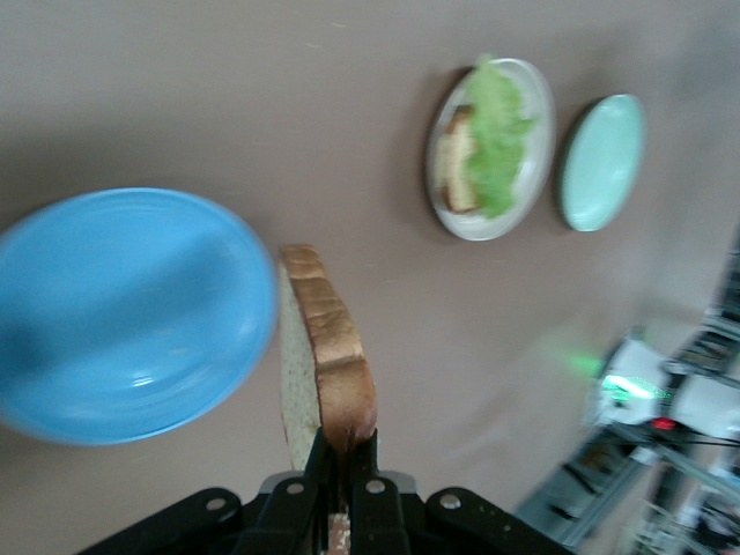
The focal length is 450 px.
how far behind pixel (x=404, y=208), depth-wise, is pixel (x=687, y=133) in cm?
Answer: The gap is 40 cm.
how far behind pixel (x=290, y=331), depth-wise, is pixel (x=130, y=379) in cm?
Answer: The gap is 17 cm.
Estimate how far pixel (x=404, y=208) lies from pixel (x=54, y=475) in the physical scene. Report lengths in cm.
Answer: Estimated: 39 cm.
Pixel (x=130, y=379) to pixel (x=150, y=346), how far in cm?
Answer: Approximately 3 cm.
What distance separates pixel (x=150, y=346) from the camera in cm?
Answer: Somewhere near 35 cm.
What depth does the camera see pixel (x=180, y=338) at in cm?
Answer: Roughly 37 cm from the viewpoint.
